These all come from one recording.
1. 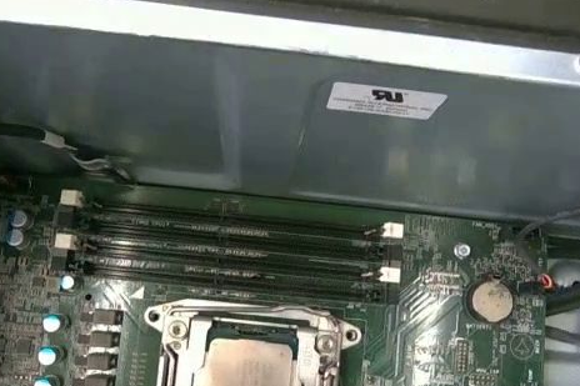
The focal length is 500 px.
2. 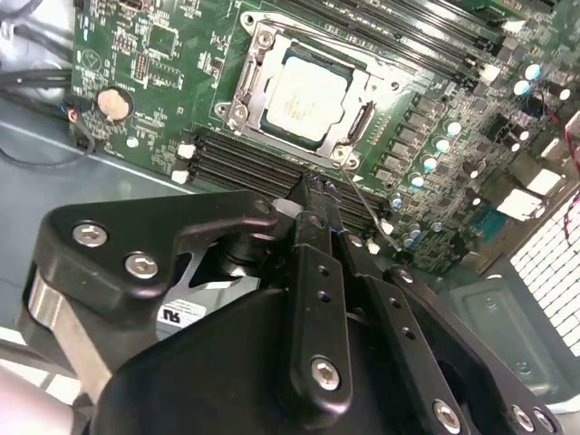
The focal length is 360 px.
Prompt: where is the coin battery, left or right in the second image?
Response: Left.

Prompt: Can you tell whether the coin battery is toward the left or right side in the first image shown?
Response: Right.

